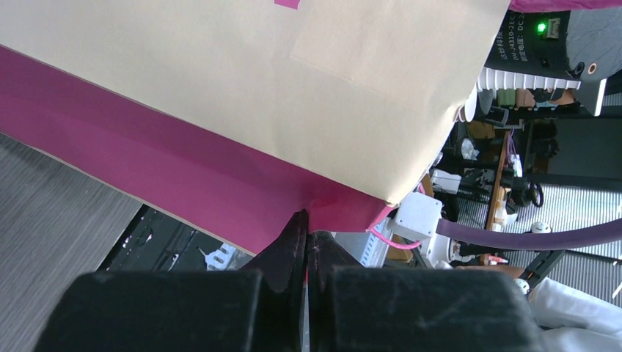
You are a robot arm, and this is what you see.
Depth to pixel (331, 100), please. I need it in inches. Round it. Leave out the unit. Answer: 4
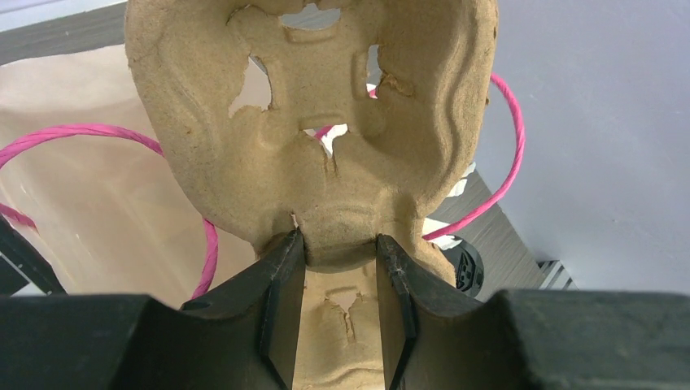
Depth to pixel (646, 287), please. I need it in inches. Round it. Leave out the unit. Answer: 23
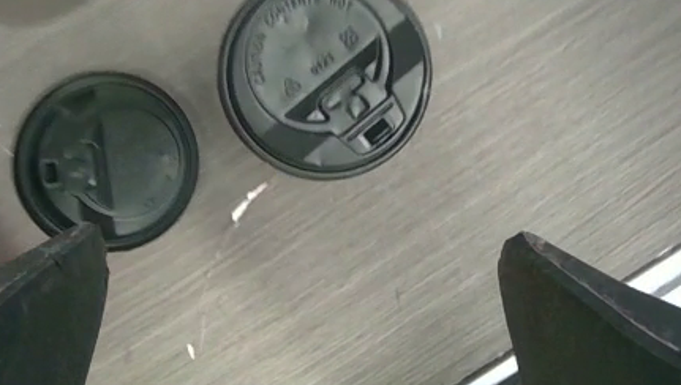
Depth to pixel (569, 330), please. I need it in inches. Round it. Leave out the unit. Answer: 4
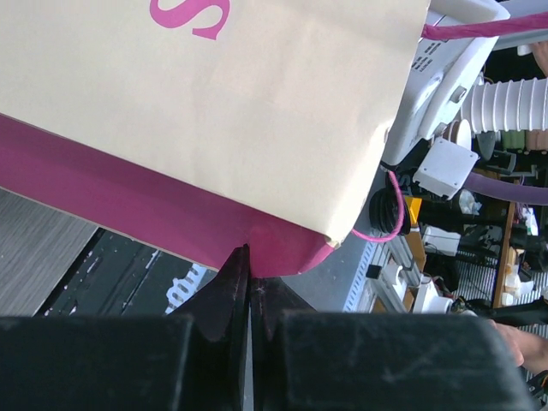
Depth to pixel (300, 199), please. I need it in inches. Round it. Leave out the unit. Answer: 4
